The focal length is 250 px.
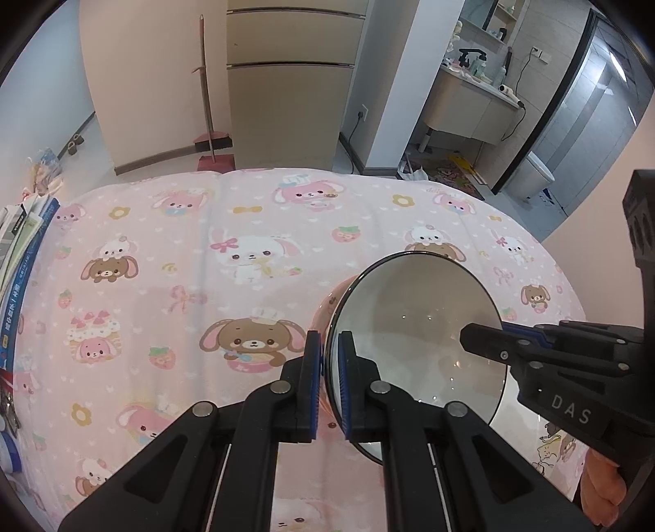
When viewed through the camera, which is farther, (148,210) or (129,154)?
(129,154)

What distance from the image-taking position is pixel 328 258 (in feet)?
0.887

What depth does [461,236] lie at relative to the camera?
1.076 feet

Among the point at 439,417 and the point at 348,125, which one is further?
the point at 348,125

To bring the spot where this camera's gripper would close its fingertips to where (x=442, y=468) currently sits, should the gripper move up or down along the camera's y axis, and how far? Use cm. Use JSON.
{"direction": "down", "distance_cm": 2.2}

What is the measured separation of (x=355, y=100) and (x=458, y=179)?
3.346ft

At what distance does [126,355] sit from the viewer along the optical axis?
0.584 feet

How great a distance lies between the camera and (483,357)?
0.432ft

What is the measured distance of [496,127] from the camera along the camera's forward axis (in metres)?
1.254

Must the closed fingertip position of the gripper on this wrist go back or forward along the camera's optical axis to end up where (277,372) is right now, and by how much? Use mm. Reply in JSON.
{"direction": "forward", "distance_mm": 72}

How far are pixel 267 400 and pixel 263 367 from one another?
0.144m

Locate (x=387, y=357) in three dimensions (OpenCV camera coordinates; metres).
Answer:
(0.037, 0.051, 0.142)

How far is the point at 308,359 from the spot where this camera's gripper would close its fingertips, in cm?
3.8

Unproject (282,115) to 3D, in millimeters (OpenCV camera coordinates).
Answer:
(-190, -690, 930)

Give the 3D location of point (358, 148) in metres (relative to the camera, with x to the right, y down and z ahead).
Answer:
(0.205, -0.795, 1.453)

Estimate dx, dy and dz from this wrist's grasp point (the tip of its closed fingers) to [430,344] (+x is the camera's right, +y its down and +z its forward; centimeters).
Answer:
(6.6, 1.1, 1.6)

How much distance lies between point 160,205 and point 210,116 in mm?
1096

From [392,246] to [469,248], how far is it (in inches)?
5.10

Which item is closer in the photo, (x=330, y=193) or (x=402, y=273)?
(x=402, y=273)

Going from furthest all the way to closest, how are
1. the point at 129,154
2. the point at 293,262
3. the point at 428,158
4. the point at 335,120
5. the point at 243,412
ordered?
the point at 428,158 → the point at 129,154 → the point at 335,120 → the point at 293,262 → the point at 243,412

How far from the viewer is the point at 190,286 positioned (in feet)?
0.747

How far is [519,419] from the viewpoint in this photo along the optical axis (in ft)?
0.630

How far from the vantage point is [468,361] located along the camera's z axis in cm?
13.7

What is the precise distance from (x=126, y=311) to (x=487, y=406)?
32.0 centimetres

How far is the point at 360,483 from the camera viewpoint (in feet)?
0.524

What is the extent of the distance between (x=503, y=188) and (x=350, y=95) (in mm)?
1559

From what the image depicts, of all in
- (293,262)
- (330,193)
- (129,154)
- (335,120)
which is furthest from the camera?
(129,154)
